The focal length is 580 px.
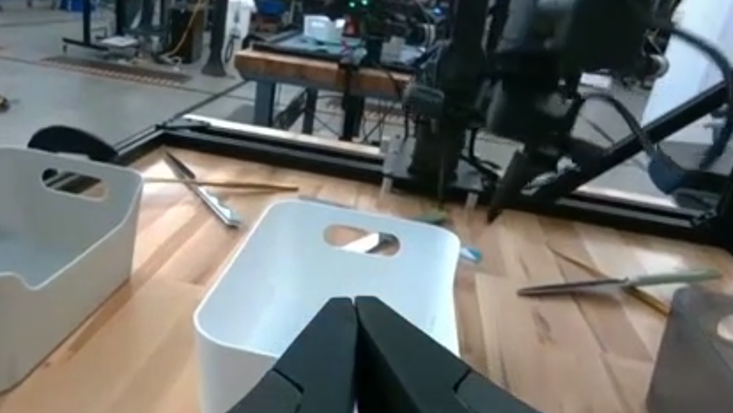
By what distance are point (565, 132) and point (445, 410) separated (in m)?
0.432

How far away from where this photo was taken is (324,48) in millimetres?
2089

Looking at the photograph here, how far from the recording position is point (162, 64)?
5.125m

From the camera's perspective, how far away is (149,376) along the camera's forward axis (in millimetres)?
339

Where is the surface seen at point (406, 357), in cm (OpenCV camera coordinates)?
(0.5, 2.1, 7.9)

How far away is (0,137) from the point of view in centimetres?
301.7

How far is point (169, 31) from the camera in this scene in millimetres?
5069

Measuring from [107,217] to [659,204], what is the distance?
70.7cm

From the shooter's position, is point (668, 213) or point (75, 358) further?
point (668, 213)

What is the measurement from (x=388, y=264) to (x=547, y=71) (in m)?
0.185

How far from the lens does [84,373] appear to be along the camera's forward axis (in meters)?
0.331

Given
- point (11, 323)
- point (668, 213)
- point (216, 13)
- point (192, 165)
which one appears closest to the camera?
point (11, 323)

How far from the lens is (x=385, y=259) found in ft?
1.476

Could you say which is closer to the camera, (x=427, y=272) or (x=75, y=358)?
(x=75, y=358)

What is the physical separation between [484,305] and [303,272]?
0.161 meters

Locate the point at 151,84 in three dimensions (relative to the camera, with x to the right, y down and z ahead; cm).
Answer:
(-181.6, -103.1, 470.4)

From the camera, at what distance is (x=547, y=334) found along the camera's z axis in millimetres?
477

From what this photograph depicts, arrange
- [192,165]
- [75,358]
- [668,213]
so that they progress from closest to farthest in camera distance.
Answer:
[75,358] → [192,165] → [668,213]

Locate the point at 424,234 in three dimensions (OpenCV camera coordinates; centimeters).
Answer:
(4.2, 2.2, 43.8)

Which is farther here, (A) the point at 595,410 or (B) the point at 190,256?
(B) the point at 190,256

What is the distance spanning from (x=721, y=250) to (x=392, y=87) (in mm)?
1203

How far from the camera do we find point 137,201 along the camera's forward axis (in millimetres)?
418

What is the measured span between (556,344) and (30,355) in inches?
14.74
